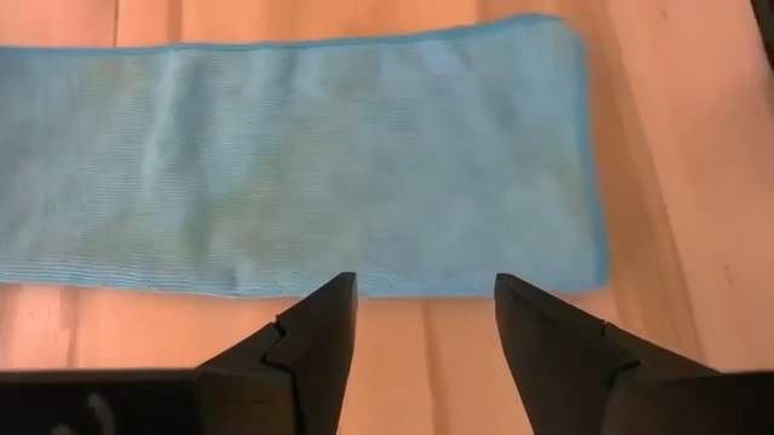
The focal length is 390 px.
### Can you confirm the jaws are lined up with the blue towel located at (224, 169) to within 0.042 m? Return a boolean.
false

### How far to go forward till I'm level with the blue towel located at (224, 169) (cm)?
about 12 cm

